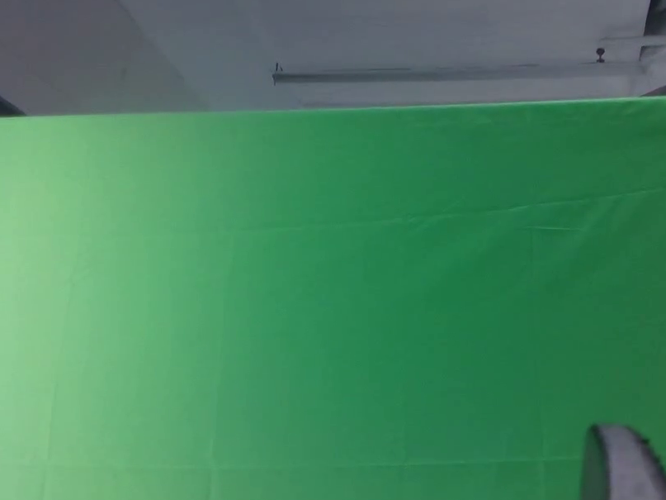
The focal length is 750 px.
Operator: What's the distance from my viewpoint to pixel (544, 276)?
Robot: 26.4 in
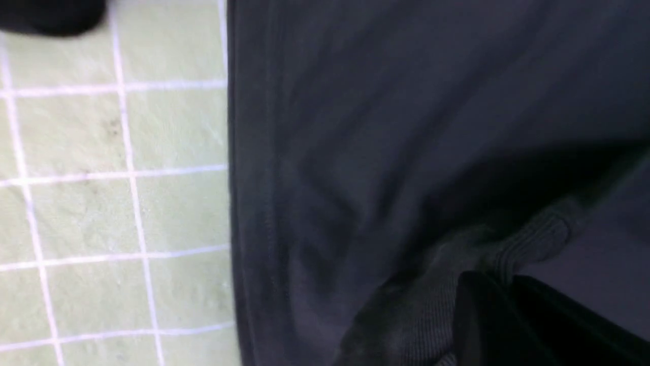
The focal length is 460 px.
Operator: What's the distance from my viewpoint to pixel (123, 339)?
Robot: 9.0 in
